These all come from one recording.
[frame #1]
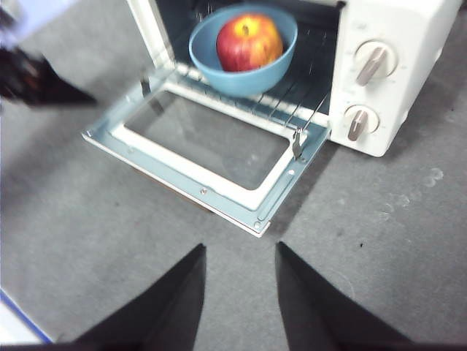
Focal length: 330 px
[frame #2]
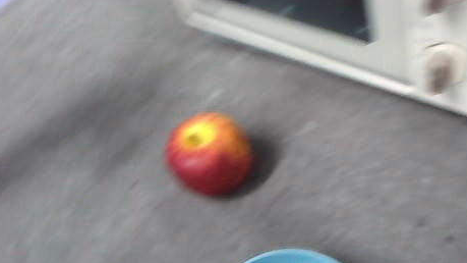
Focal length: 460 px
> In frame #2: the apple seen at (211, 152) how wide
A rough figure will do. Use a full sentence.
The apple seen at (211, 152) is approximately 7 centimeters in width.
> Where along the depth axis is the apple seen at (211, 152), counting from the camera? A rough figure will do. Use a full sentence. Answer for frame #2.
The distance from the camera to the apple seen at (211, 152) comes out to 39 centimeters.
